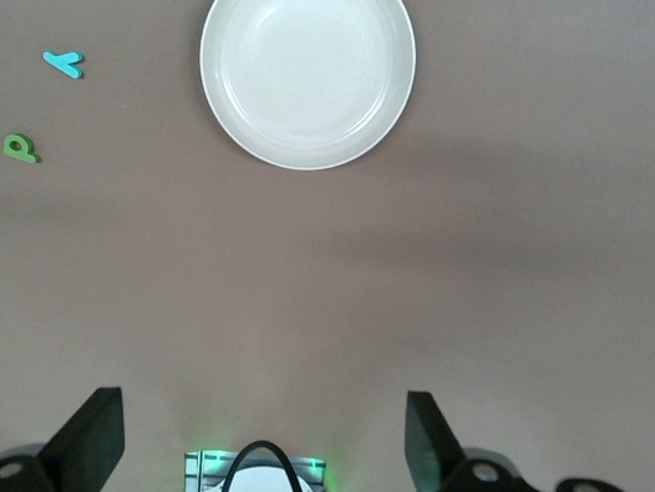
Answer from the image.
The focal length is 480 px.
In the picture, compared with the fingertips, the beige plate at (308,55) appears higher.
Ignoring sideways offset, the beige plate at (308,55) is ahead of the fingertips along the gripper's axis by 12in.
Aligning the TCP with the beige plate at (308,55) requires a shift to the right.
